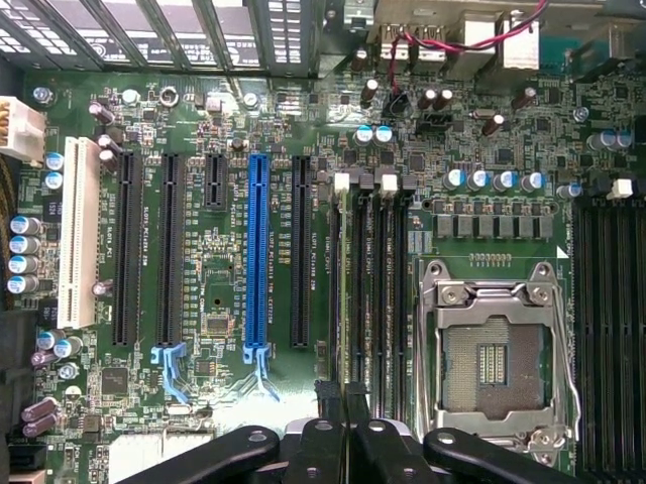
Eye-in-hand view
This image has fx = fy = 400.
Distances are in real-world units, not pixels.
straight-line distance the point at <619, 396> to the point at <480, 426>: 7.4 cm.
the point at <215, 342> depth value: 19.1 cm.
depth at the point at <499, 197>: 20.2 cm.
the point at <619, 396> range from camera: 19.8 cm.
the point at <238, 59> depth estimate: 18.6 cm.
